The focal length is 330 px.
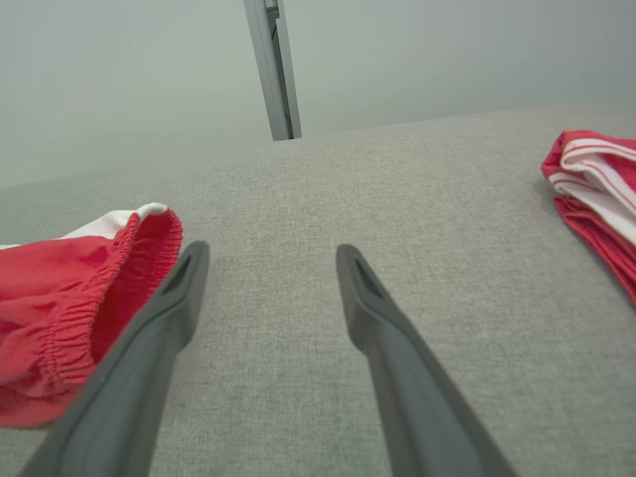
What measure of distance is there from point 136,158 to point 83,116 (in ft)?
0.445

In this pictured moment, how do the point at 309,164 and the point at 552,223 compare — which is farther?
the point at 309,164

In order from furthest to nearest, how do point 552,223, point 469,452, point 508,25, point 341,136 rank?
point 508,25 → point 341,136 → point 552,223 → point 469,452

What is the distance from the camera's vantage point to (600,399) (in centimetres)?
14.0

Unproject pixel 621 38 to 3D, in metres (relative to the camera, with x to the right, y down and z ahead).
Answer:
(0.505, -0.334, 0.571)

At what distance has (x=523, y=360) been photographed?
15.4 centimetres

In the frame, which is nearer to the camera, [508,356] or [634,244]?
[508,356]

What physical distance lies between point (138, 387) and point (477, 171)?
282 mm

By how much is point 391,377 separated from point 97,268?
0.162m

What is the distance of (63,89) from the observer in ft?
1.973

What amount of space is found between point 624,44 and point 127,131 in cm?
94.1

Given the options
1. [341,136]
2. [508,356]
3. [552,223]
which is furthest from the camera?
[341,136]

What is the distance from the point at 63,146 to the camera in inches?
26.77

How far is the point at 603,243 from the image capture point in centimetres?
19.4

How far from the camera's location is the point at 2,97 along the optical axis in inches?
23.74

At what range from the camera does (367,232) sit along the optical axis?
0.226m

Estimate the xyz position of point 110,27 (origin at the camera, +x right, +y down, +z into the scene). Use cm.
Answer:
(-38.1, -39.3, 54.4)

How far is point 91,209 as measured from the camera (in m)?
0.304

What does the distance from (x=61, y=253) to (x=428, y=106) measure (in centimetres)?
64.9

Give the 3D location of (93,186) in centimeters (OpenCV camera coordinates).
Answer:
(-27.0, -6.3, 35.9)

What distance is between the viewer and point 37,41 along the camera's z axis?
0.546 meters

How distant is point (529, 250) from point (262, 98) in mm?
570

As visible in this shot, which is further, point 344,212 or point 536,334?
point 344,212
